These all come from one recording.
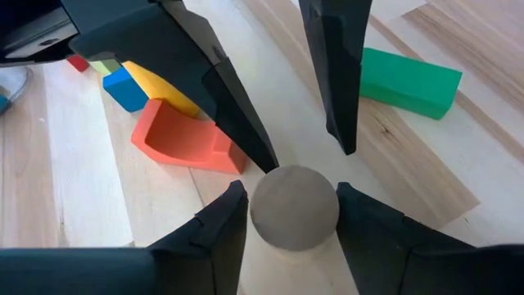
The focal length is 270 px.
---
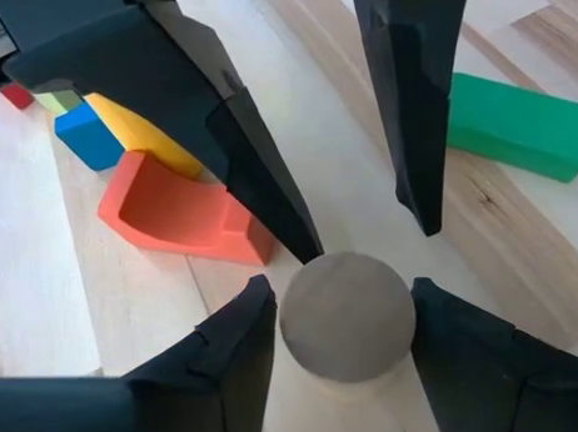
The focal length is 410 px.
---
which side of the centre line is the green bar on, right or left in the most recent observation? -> right
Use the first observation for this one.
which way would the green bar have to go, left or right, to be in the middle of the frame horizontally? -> left
